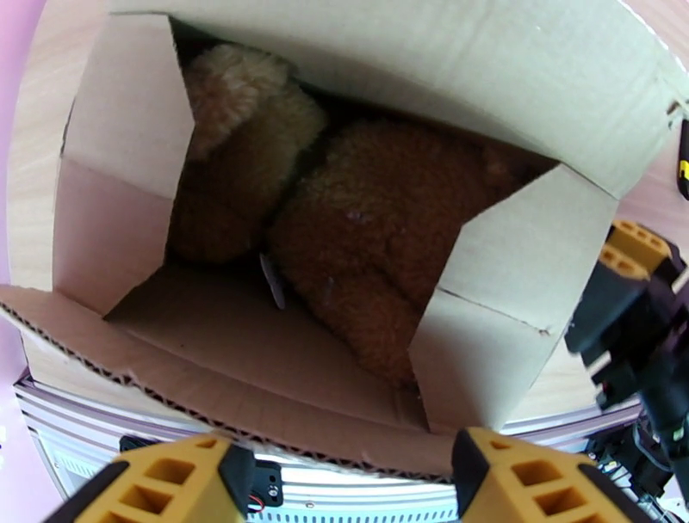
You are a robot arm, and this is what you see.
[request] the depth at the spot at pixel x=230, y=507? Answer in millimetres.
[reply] 70 mm
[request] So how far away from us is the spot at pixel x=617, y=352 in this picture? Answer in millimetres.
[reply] 139 mm
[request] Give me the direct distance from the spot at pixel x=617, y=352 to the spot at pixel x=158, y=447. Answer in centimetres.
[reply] 19.4 cm
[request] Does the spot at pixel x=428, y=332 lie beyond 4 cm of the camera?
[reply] yes
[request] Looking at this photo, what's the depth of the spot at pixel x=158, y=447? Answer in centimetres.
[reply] 7.0 cm
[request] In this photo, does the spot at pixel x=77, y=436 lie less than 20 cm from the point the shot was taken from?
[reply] no
